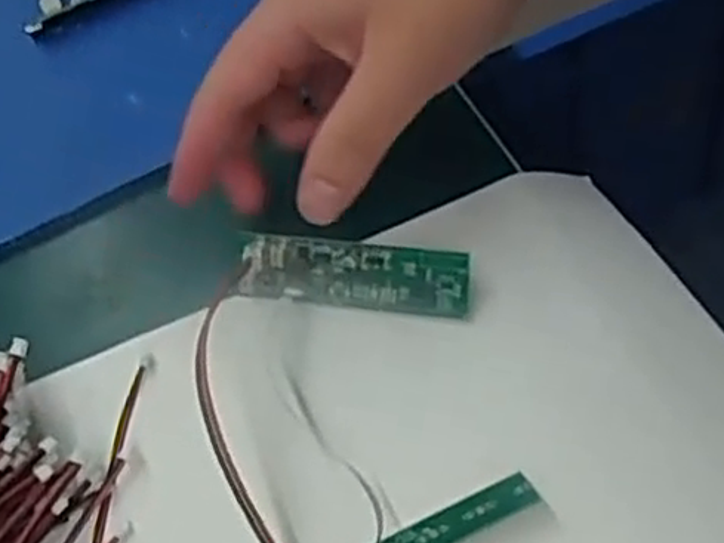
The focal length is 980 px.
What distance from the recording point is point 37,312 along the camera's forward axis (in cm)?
37.2

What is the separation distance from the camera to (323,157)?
0.958 feet

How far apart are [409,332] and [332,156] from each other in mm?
64

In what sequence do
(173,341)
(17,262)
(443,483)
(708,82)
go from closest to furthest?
(443,483) < (173,341) < (17,262) < (708,82)

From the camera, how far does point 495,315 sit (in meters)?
0.315

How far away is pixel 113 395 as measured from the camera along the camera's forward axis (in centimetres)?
31.8

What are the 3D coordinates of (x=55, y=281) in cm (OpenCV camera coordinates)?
(-11.6, 0.4, 37.2)

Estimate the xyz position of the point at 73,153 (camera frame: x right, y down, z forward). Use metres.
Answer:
(-0.113, -0.046, 0.384)

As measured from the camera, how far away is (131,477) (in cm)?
30.5

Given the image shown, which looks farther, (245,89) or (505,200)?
(505,200)

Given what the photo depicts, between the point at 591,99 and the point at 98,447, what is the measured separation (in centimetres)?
58.0

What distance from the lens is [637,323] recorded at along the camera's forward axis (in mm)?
314

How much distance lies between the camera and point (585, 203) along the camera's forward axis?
344mm

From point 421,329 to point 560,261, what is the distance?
5.3cm

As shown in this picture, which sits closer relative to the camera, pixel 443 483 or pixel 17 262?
pixel 443 483

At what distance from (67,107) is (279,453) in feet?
0.596

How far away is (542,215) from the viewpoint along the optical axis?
1.110ft

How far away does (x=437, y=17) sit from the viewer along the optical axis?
287 millimetres

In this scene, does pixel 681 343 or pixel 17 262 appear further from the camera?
pixel 17 262

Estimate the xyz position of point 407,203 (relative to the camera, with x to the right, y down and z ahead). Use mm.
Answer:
(16, -24, 340)

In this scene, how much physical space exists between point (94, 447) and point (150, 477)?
21mm

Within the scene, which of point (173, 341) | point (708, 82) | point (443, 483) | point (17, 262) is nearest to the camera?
point (443, 483)

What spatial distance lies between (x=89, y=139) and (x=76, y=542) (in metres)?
0.164
